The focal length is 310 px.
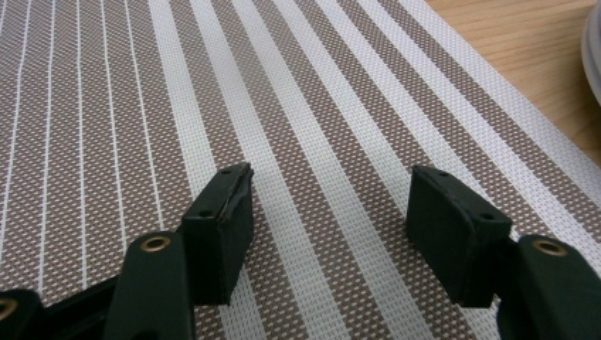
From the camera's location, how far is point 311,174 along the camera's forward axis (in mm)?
117

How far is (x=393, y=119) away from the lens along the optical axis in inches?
5.19

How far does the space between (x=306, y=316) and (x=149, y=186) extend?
7.3 centimetres

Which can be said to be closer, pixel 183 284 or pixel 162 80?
pixel 183 284

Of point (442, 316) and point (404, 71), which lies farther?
point (404, 71)

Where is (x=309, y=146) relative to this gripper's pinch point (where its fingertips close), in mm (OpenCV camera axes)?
(-7, -16, 12)

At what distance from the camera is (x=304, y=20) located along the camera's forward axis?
16.8cm

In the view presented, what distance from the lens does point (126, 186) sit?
0.12 meters

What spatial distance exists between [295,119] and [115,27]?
0.387ft

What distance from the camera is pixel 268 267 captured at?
0.327 feet

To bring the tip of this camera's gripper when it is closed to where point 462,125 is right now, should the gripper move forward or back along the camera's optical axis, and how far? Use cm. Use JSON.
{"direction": "forward", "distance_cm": 1.8}

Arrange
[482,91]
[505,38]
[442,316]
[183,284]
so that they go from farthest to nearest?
[505,38] → [482,91] → [442,316] → [183,284]

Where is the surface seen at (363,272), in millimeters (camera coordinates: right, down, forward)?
(20, 33, 99)

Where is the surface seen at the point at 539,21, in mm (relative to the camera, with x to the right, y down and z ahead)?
(133, -83, 170)

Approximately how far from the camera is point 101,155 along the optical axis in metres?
0.12

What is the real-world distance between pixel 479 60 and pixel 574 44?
0.179 ft

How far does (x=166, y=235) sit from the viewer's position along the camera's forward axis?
6.6cm

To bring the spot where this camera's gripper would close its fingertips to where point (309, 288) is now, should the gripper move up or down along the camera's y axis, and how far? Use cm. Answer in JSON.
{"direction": "down", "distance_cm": 3.0}

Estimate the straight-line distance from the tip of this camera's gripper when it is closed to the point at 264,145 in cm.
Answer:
3.3

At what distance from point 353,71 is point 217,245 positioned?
0.11 metres

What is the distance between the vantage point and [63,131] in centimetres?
12.8

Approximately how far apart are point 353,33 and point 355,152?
0.08m

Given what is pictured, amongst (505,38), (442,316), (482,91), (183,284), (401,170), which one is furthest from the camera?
(505,38)

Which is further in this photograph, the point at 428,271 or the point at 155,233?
the point at 428,271

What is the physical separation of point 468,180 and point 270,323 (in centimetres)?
8.8

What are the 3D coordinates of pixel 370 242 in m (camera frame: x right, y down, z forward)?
(0.024, 0.025, 0.104)

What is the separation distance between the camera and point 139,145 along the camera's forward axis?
124mm
